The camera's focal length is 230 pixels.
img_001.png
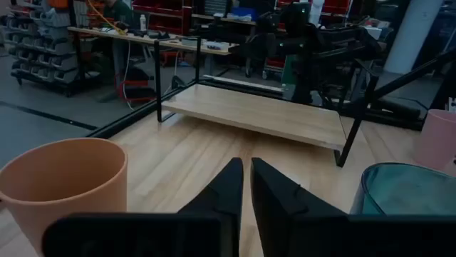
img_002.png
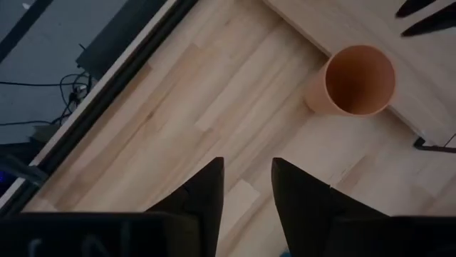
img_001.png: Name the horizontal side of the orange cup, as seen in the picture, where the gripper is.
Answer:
right
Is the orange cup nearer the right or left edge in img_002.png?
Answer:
right
